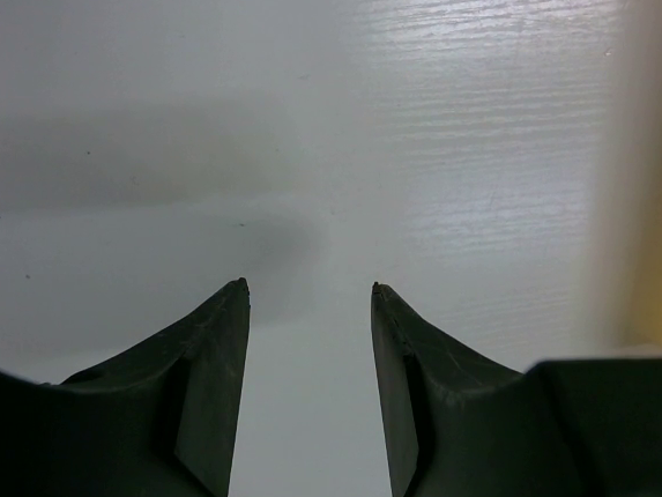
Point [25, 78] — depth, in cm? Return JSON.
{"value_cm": 16}
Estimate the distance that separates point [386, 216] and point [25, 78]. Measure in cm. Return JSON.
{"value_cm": 14}
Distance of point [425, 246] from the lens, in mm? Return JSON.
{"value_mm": 202}
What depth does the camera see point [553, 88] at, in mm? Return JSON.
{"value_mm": 175}
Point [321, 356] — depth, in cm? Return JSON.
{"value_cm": 22}
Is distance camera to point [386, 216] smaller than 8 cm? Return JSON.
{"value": false}
